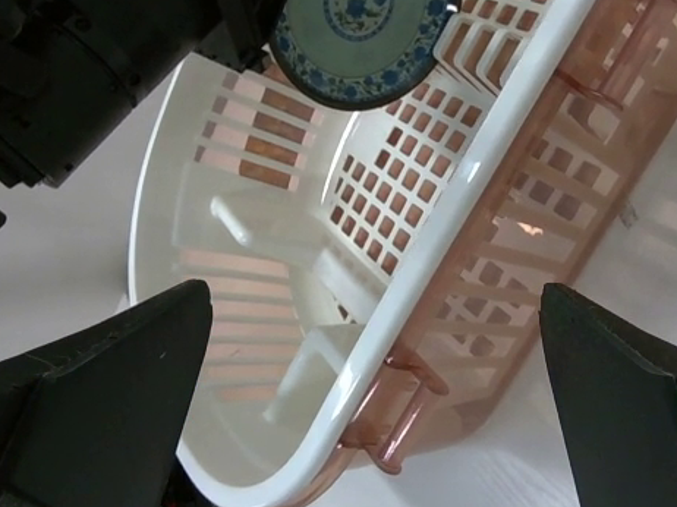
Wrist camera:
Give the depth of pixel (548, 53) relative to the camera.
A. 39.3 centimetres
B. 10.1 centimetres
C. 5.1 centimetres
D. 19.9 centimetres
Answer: D.
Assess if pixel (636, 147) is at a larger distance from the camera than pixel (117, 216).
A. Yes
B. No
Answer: B.
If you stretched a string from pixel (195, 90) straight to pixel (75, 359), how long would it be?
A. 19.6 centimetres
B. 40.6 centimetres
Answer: B.
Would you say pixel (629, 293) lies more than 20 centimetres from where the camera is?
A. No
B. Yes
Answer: B.
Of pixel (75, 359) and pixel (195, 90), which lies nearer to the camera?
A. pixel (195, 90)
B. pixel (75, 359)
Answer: B.
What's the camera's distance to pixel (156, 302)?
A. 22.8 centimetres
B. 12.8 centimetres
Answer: B.
